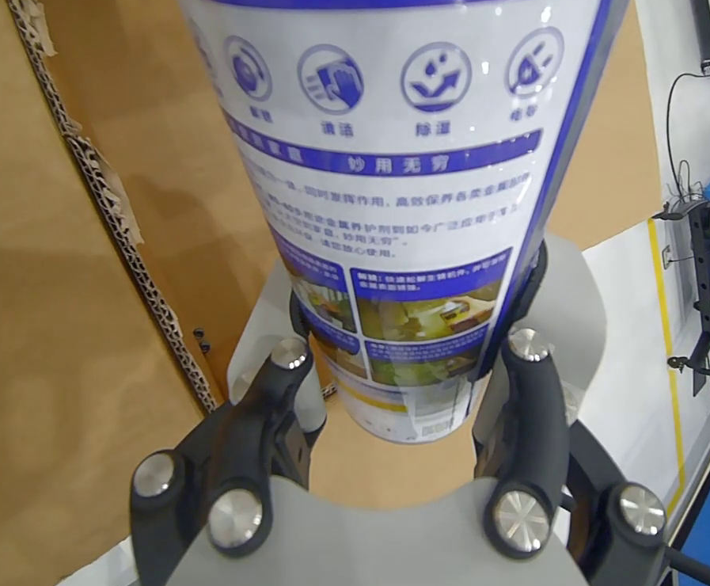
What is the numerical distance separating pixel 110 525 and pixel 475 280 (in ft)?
0.557

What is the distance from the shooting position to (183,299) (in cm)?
30.6

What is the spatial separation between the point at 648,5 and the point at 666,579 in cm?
283.3

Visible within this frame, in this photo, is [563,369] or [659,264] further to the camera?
[659,264]

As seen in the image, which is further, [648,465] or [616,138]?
[648,465]

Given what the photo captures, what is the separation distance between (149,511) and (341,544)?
38mm

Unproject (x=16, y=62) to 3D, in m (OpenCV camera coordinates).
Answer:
(-0.116, -0.078, 0.125)

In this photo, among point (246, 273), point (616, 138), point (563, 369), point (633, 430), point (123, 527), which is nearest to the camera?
point (563, 369)

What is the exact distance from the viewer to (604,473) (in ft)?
0.233

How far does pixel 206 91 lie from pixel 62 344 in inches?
9.06

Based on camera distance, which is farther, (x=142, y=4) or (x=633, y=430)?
(x=633, y=430)

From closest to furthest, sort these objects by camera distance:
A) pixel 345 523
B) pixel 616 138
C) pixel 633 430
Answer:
1. pixel 345 523
2. pixel 616 138
3. pixel 633 430

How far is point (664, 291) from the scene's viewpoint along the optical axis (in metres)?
2.062

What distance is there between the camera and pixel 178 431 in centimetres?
16.6

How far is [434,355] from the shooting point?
0.291ft

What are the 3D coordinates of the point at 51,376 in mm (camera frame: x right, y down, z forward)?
(-106, 29, 140)

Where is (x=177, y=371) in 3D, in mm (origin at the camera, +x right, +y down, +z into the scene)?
(-73, 32, 164)

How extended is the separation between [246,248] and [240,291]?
0.120 feet

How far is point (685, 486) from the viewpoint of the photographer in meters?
2.424

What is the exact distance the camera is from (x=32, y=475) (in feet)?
0.455

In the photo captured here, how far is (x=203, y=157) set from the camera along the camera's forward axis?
297mm

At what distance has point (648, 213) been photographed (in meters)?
0.271

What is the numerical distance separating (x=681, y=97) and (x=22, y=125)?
3230mm
